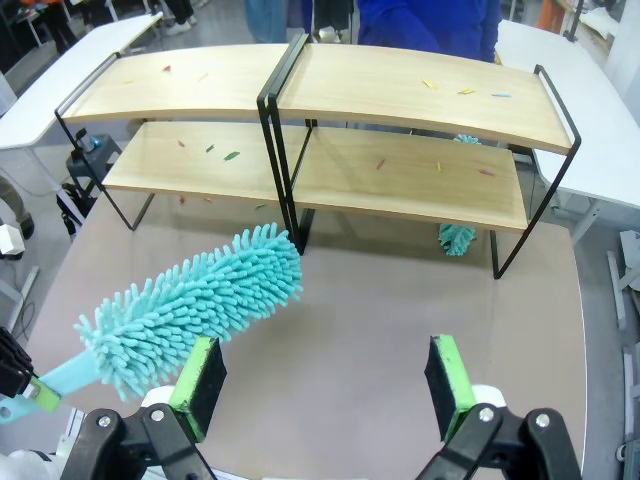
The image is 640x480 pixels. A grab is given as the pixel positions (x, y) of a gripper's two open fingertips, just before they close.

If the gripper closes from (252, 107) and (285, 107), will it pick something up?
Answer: No

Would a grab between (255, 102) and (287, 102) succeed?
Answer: No

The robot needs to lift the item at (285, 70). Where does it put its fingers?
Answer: [[264, 69], [311, 68]]

